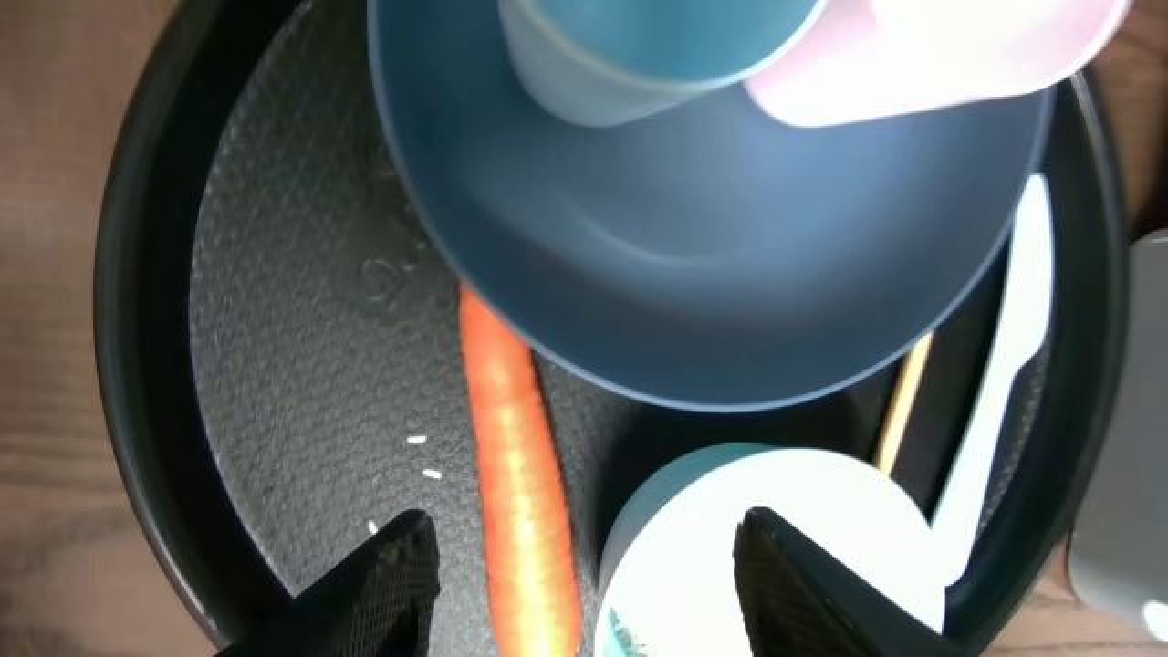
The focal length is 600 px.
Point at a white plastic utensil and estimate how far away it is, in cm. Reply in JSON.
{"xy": [1024, 318], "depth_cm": 23.9}
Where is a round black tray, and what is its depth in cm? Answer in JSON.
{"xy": [249, 143], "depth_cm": 18.3}
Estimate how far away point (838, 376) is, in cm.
18.1
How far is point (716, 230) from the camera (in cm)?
21.4
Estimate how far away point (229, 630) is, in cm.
18.1
